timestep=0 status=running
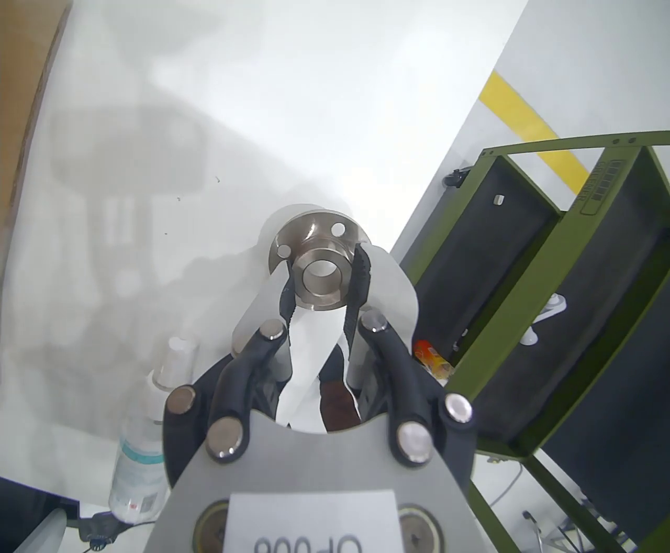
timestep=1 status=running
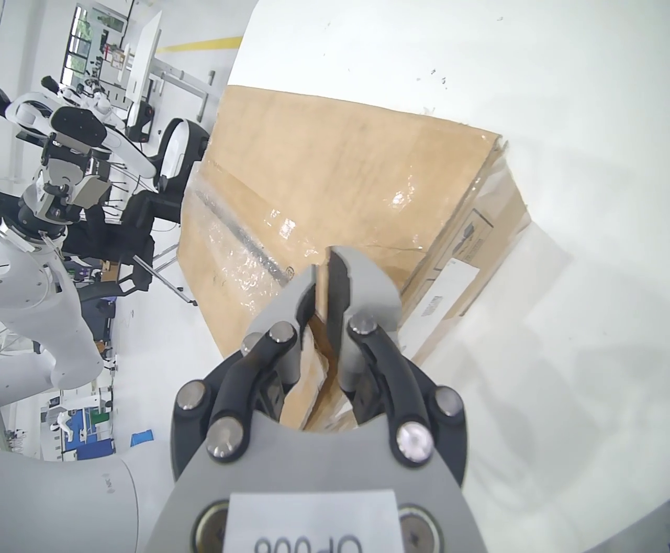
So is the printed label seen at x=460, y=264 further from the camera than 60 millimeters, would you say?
Yes
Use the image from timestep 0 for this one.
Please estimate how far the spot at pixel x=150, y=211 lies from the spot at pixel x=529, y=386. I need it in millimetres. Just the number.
774
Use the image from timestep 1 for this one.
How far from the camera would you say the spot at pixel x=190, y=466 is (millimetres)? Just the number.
53
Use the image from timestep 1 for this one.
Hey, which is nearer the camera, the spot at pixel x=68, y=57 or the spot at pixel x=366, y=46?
spot at pixel x=366, y=46
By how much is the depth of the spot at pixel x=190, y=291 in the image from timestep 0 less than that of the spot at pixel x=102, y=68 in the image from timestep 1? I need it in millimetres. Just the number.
3529
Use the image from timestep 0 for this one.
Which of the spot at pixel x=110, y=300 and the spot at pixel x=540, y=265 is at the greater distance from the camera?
spot at pixel x=540, y=265
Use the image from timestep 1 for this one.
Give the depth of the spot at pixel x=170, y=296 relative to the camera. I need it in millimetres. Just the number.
2464
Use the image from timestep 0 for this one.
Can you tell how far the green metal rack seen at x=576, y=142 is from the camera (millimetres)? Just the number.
449
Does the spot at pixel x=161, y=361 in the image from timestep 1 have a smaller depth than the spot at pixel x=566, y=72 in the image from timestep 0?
No
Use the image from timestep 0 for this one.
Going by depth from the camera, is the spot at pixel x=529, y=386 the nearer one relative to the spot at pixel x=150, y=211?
No
